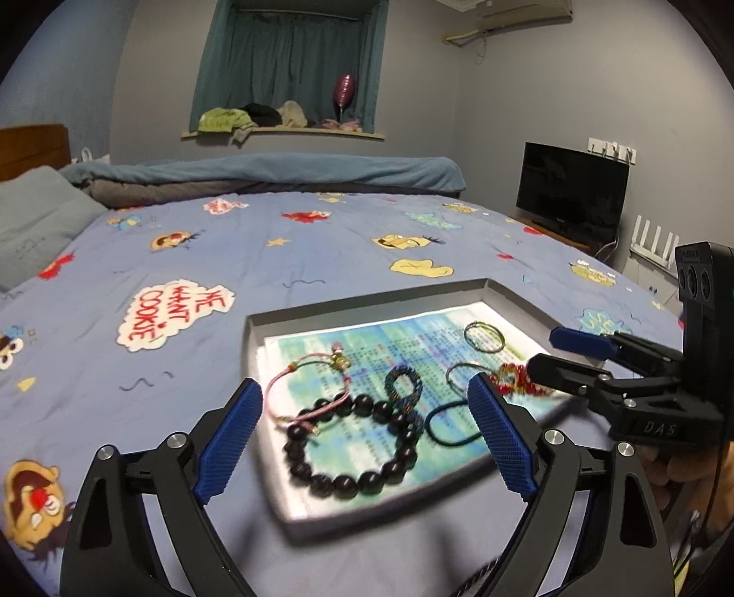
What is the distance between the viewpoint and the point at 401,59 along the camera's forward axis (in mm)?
1788

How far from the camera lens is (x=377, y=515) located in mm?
121

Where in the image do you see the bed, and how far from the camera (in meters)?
[320,238], 0.548 meters

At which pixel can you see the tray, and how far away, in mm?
(376, 306), 295 mm

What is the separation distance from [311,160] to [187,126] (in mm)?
1398

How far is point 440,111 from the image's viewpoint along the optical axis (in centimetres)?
212.8

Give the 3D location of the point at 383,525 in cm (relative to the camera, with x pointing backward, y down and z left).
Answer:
(-12.2, 12.5, -0.9)

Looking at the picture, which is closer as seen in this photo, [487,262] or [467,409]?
[467,409]

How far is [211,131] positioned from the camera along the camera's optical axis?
158.1 cm

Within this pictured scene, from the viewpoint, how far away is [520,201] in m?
1.537

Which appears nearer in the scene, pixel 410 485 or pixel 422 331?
pixel 410 485

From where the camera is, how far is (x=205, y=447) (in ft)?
0.218

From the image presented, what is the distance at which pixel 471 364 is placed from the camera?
0.251 metres

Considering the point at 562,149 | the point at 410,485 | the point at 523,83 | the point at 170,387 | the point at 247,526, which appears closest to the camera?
the point at 247,526

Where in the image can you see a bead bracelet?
(357,445)

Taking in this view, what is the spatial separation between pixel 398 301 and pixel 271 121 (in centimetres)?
221.9

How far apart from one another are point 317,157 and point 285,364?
1.049 metres

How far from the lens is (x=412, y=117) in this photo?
2.099m

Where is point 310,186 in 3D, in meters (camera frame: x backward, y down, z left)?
(-1.036, -0.432, 0.220)

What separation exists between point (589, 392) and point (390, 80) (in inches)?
101.00
